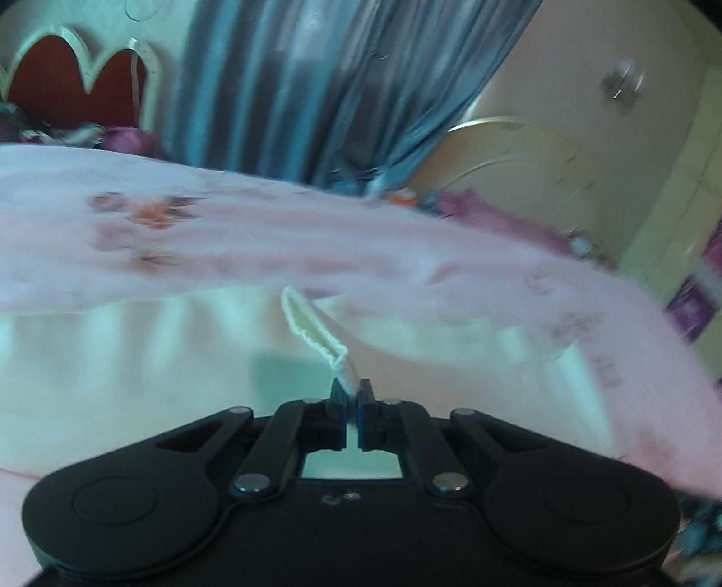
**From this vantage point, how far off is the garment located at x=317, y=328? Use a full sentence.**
The camera is separated from the garment located at x=317, y=328 by 159 millimeters.

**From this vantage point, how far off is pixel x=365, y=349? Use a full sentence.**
The camera is separated from pixel x=365, y=349 by 261 millimeters.

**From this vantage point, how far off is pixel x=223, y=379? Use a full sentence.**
The camera is separated from pixel x=223, y=379 by 195 millimeters.

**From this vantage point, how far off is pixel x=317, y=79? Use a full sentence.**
The camera is separated from pixel x=317, y=79 by 1152 millimeters.

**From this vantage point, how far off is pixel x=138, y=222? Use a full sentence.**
The camera is separated from pixel x=138, y=222 by 268 millimeters.

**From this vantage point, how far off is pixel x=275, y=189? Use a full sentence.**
The camera is separated from pixel x=275, y=189 by 414 millimeters.

